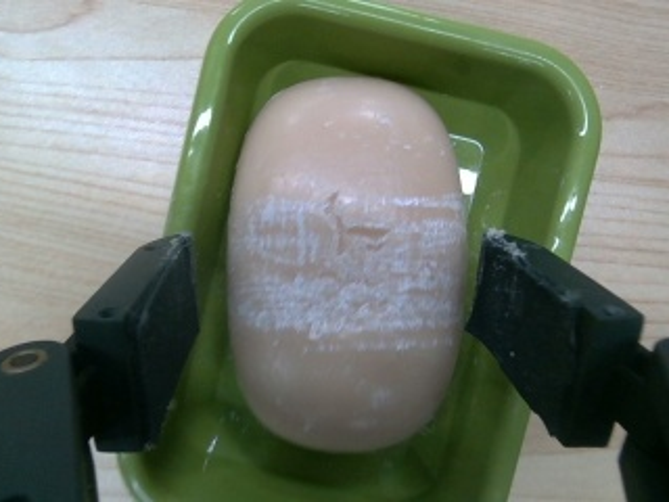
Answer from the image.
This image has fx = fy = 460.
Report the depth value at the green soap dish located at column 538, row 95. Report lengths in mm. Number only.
107
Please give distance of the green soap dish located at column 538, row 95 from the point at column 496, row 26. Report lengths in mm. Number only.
47
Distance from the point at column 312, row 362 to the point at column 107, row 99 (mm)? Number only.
104
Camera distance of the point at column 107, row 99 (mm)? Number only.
130
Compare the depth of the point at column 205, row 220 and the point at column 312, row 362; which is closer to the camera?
point at column 312, row 362
